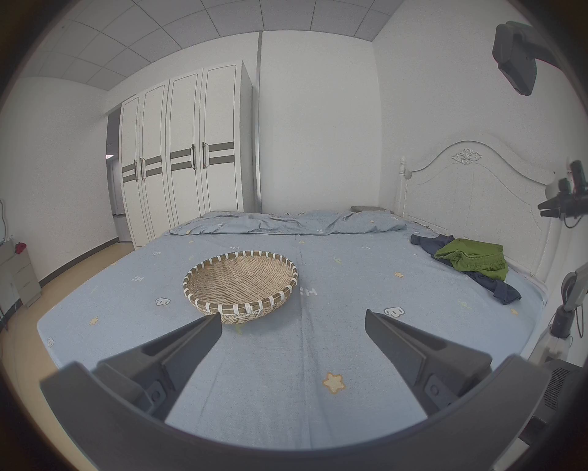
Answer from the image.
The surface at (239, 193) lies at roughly 1365 mm from the camera.
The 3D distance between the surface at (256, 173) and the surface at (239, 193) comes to 525 mm.
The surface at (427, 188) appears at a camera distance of 1013 mm.
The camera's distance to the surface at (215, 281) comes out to 430 mm.
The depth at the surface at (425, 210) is 1064 mm.
